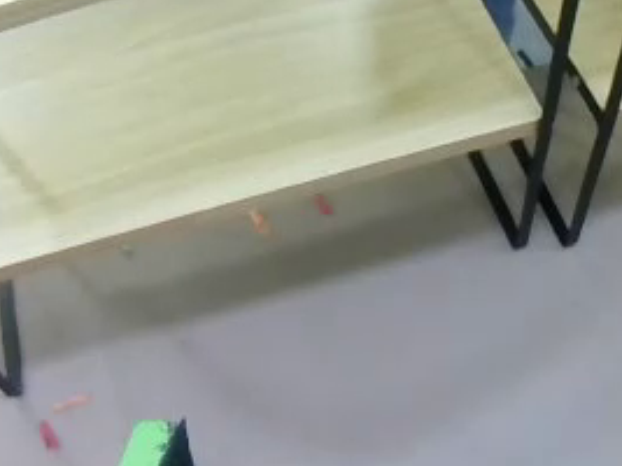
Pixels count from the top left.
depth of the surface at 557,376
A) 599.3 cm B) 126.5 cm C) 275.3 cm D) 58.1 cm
D

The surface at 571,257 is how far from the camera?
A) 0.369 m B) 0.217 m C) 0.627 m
C

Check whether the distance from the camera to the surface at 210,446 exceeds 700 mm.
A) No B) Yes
A

